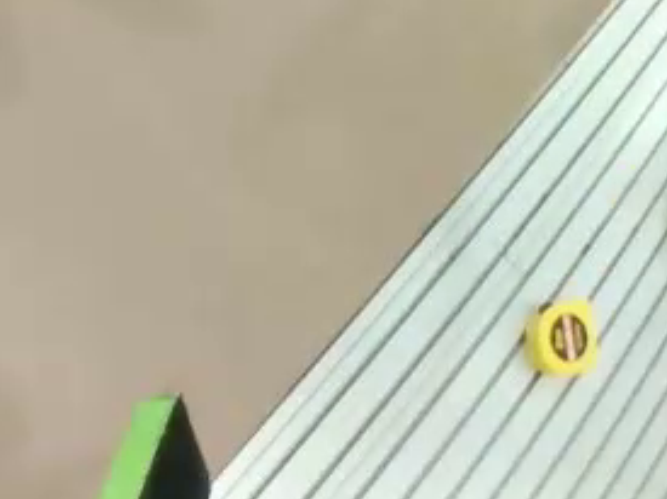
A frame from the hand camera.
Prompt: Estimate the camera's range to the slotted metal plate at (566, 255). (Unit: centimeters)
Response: 72.9 cm, roughly.

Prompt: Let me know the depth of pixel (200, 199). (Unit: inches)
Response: I'd say 18.0 in.

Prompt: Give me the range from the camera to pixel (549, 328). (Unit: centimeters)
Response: I'd say 68.4 cm.

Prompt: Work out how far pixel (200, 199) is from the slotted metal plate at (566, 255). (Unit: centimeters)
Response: Roughly 38.1 cm in a straight line.

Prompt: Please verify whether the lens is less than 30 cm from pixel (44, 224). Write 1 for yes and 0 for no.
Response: 0

